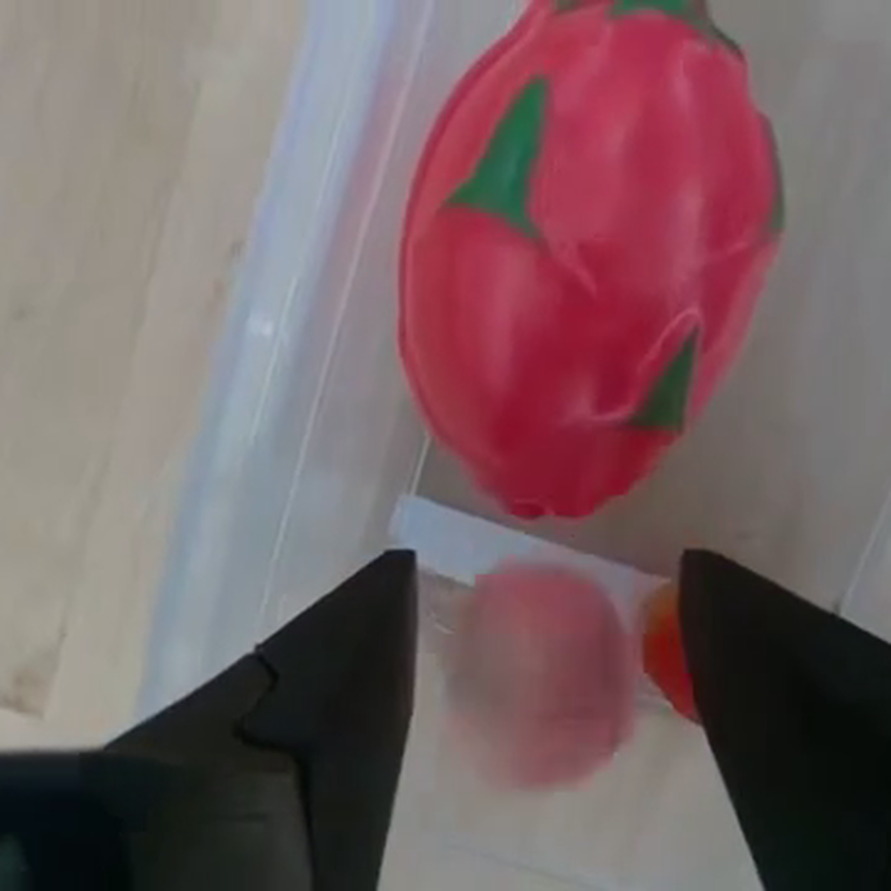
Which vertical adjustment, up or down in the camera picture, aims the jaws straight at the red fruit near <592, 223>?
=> up
